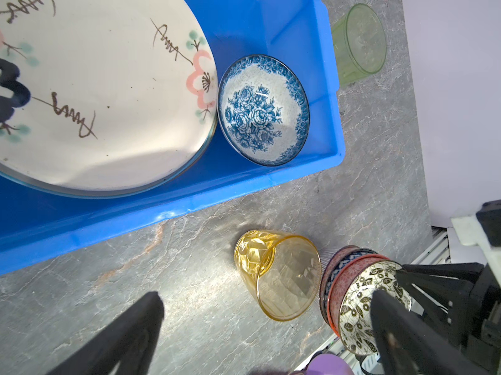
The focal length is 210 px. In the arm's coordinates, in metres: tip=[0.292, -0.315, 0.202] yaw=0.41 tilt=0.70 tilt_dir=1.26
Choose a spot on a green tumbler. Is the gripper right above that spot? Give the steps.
Green tumbler: at (359, 35)
Where the gripper would land: (184, 234)
Gap right in the image ≈ 0.191 m
Gap up in the image ≈ 0.234 m
Image right, in the arm's axes = (cos(yaw), sin(yaw)) = (cos(0.41), sin(0.41)) = (0.917, 0.399)
Image up, in the arm's axes = (-sin(yaw), cos(yaw)) = (-0.399, 0.917)
Move = gap right · image right + gap up · image up = 0.191 · (0.917, 0.399) + 0.234 · (-0.399, 0.917) = (0.082, 0.291) m
New position = tip + move = (0.292, -0.315) + (0.082, 0.291) = (0.374, -0.024) m
Length of the move = √(0.082² + 0.291²) = 0.302 m
Lined up (within 0.02 m)? 0.302 ≥ 0.02, so no
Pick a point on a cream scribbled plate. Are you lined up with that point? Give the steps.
Cream scribbled plate: at (87, 85)
Where the gripper would land: (184, 234)
Gap right in the image ≈ -0.090 m
Gap up in the image ≈ 0.135 m
Image right, in the arm's axes = (cos(yaw), sin(yaw)) = (cos(0.41), sin(0.41)) = (0.917, 0.399)
Image up, in the arm's axes = (-sin(yaw), cos(yaw)) = (-0.399, 0.917)
Move = gap right · image right + gap up · image up = -0.090 · (0.917, 0.399) + 0.135 · (-0.399, 0.917) = (-0.136, 0.088) m
New position = tip + move = (0.292, -0.315) + (-0.136, 0.088) = (0.156, -0.227) m
Length of the move = √((-0.136)² + 0.088²) = 0.162 m
Lined up (within 0.02 m)? 0.162 ≥ 0.02, so no
